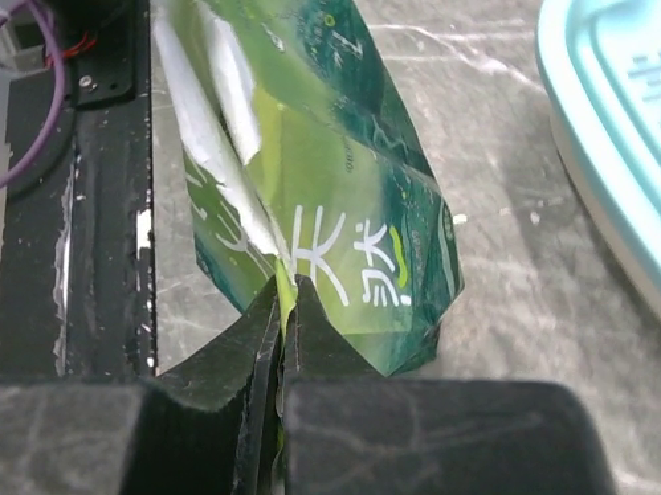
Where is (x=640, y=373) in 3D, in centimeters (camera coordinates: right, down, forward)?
(17.2, 7.0, 29.7)

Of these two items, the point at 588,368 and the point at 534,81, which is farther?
the point at 534,81

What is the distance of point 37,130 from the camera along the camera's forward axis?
1.338 feet

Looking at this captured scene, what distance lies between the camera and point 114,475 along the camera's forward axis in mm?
31

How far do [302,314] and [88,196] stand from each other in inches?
12.90

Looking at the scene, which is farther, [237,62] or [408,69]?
[408,69]

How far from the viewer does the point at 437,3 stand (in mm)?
403

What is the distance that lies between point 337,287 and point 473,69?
0.278m

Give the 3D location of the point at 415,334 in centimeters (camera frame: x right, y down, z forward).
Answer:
(3.2, 3.3, 20.1)

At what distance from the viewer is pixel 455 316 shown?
32.1 cm

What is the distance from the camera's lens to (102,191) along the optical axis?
384 mm

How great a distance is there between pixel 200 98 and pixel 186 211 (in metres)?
0.229

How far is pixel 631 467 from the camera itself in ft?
0.928

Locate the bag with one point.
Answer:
(326,162)

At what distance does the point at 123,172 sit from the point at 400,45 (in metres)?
0.233

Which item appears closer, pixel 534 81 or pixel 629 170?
pixel 629 170

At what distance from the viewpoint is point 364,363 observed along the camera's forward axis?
0.088 m

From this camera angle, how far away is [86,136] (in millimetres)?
403
